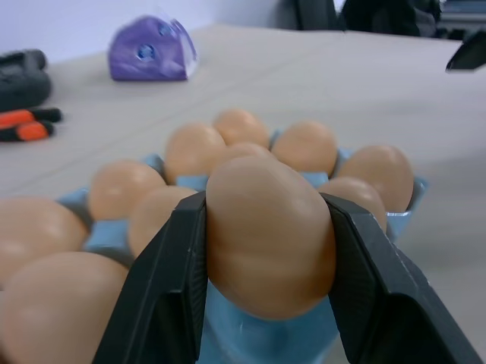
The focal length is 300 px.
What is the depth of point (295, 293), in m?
0.077
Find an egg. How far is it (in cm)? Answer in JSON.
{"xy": [382, 166], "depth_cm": 14.9}
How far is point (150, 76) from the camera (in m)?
0.434
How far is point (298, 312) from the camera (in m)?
0.080
